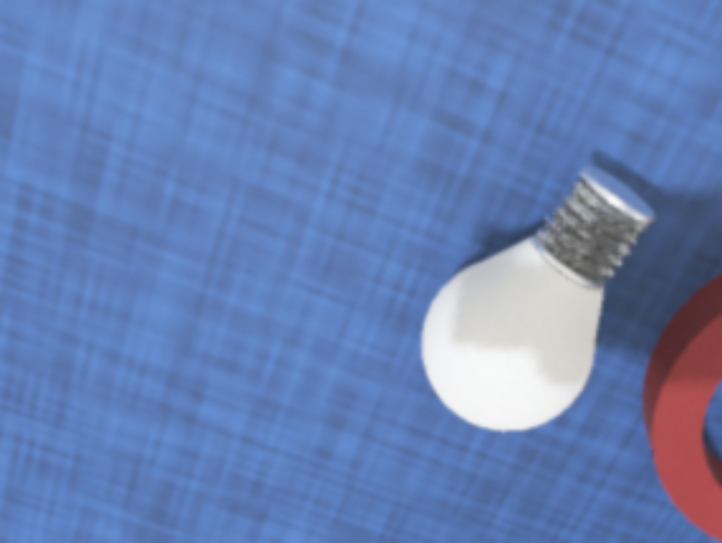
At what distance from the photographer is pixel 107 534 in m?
0.363

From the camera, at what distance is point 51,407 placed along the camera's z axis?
0.343m

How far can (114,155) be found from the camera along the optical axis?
30.4 centimetres

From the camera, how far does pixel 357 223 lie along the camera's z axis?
0.301m

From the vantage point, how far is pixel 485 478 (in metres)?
0.331

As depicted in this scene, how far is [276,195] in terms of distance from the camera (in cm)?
30.1

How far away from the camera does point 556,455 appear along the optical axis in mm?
324

